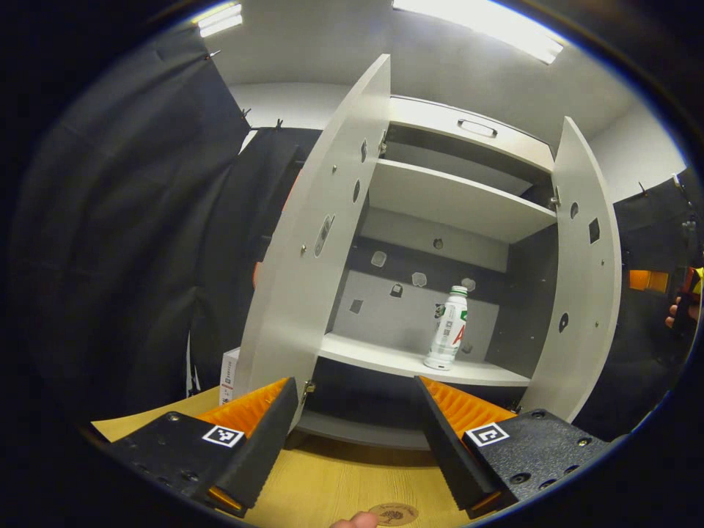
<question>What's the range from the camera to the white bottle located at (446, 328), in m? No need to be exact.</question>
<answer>0.43 meters.</answer>
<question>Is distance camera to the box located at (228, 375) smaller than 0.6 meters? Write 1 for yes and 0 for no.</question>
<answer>1</answer>
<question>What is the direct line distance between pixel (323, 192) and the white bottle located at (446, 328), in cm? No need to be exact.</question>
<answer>38 centimeters.</answer>
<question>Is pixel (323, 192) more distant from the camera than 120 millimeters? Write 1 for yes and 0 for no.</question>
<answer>1</answer>
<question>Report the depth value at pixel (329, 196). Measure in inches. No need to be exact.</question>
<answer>9 inches.</answer>
